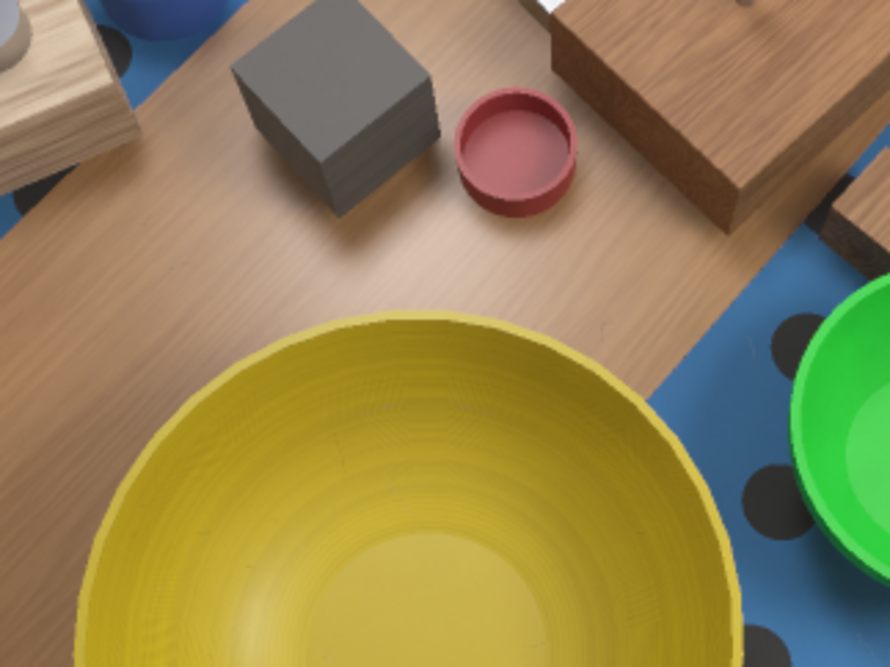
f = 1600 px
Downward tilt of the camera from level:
71 deg
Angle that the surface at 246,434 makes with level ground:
62 deg
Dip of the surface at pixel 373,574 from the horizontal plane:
0 deg
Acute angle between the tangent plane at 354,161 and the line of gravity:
0 deg
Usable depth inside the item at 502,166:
0.5 inches
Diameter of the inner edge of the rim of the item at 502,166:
1.5 inches
